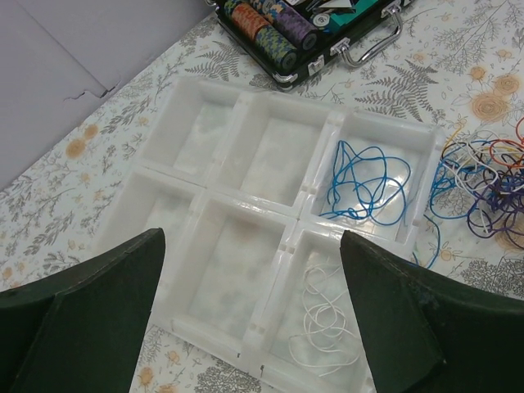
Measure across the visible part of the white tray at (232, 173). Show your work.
Physical size ≈ 34.4 cm
Edges: (221, 358), (295, 98)
Size in pixels = √((295 - 221)² + (358 - 98)²) = 270 px
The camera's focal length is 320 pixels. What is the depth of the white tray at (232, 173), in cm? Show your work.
Depth = focal length · physical size / size in pixels = 320 · 34.4 / 270 = 40.8 cm
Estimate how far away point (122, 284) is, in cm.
10.3
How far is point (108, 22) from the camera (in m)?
0.512
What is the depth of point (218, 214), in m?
0.417
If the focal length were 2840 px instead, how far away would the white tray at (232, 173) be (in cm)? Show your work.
Depth = focal length · physical size / size in pixels = 2840 · 34.4 / 270 = 361.8 cm
